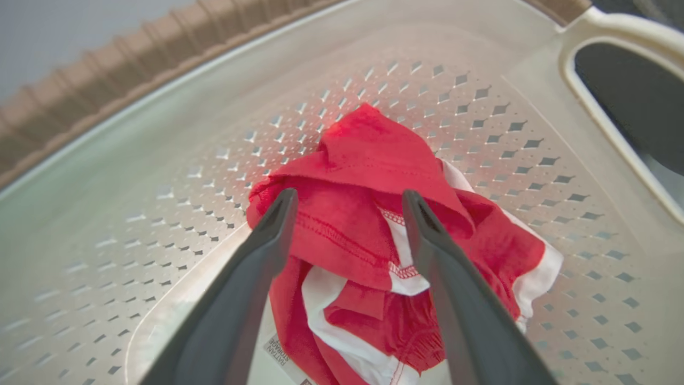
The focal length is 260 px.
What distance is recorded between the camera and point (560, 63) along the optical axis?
0.105 metres

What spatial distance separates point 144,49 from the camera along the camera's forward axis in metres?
0.065

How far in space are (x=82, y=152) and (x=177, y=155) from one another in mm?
30

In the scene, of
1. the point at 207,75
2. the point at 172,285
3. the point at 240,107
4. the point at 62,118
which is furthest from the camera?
the point at 172,285

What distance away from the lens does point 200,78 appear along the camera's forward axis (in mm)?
82

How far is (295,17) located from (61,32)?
227mm

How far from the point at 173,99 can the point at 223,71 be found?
0.059 feet

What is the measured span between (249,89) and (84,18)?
210 millimetres

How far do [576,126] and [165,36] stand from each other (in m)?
0.160

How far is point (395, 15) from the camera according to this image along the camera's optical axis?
0.368 feet

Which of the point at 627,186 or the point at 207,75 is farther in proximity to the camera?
the point at 627,186

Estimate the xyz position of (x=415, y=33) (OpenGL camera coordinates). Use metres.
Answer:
(0.034, 0.071, -0.121)

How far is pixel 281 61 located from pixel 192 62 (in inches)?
1.33

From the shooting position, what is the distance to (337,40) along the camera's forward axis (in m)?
0.111

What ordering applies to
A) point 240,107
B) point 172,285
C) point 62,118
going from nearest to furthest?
point 62,118
point 240,107
point 172,285

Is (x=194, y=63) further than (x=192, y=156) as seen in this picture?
No

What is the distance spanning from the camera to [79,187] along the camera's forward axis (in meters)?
0.074

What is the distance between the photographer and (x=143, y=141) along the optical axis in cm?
8.2

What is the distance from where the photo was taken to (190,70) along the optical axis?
0.077 meters

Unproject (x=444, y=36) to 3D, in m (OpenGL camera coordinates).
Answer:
(0.047, 0.069, -0.119)

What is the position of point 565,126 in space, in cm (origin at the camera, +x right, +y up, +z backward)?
(10.3, 2.8, -11.8)

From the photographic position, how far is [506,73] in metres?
0.119

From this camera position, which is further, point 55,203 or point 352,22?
point 352,22
